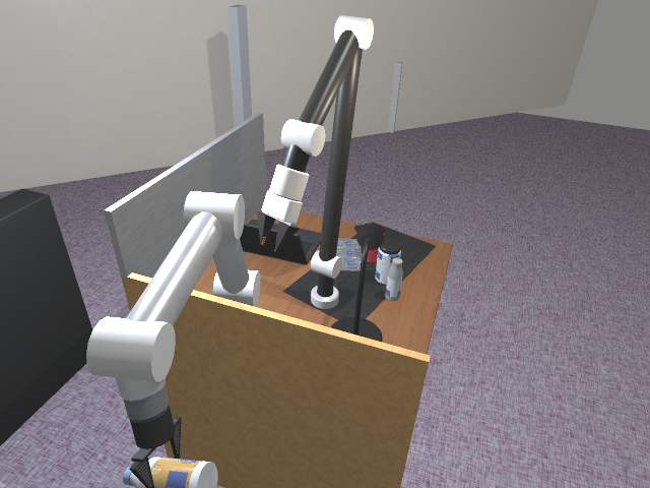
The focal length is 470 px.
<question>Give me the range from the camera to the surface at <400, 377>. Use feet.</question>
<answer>3.5 feet</answer>
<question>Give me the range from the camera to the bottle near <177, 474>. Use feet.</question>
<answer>2.6 feet</answer>
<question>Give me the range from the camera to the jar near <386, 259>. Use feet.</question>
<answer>4.8 feet</answer>
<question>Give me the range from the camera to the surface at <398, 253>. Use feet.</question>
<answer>4.8 feet</answer>
